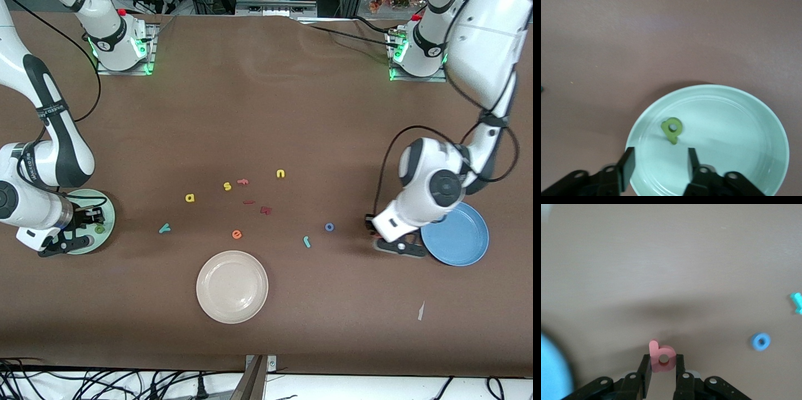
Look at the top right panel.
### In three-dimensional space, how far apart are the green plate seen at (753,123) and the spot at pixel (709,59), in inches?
3.8 in

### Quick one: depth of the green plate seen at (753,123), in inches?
7.6 in

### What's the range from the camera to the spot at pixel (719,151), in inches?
8.3 in

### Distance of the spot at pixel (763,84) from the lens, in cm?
19.2 cm

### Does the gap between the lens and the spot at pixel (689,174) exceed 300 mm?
no

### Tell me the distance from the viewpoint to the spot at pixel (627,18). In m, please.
0.179 m

